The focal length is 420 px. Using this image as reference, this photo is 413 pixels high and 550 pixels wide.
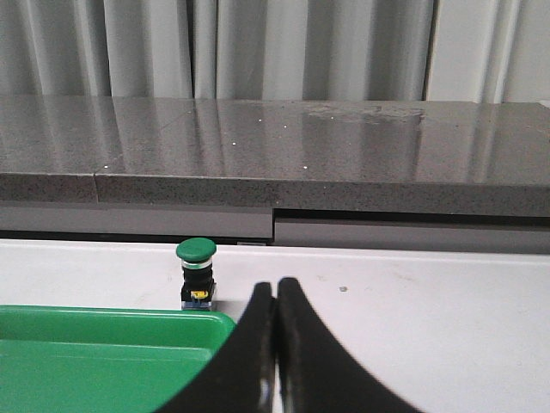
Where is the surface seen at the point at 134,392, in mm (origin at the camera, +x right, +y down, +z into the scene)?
(-110, 156, 341)

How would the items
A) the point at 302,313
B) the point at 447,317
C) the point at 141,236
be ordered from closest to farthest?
the point at 302,313
the point at 447,317
the point at 141,236

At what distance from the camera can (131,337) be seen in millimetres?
388

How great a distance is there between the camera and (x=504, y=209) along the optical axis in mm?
513

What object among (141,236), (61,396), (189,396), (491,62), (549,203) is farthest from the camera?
(491,62)

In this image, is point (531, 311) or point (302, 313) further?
point (531, 311)

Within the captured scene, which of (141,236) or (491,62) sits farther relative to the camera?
(491,62)

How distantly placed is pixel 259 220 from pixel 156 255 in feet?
0.457

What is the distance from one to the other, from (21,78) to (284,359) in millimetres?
1327

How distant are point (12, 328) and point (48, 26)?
3.130ft

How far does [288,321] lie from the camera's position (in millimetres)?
89

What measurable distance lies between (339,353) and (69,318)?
0.380 meters

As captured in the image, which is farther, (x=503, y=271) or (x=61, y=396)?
(x=503, y=271)

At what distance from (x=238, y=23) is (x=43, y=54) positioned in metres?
0.515

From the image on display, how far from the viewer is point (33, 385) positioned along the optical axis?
34.6 centimetres

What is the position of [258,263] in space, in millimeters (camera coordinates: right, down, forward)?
(-17, 83, 523)

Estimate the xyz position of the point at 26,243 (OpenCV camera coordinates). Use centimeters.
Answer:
(-32.9, 6.3, 57.1)

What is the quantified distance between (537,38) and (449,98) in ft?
0.756

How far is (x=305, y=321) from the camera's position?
0.089 meters

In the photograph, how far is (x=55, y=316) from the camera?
0.392 metres

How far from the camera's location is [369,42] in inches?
41.40

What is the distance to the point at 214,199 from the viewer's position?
0.536m

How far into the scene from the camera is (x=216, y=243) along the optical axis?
58.0 centimetres
